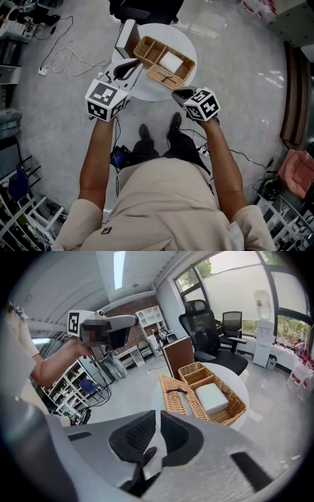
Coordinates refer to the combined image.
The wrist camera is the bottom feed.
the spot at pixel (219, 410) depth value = 0.20m
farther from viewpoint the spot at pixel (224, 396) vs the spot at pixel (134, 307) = the spot at pixel (134, 307)
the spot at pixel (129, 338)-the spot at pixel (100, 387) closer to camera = the spot at pixel (100, 387)
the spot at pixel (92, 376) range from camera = 2.16m
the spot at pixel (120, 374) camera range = 2.51m
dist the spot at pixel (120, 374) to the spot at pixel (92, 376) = 1.10m
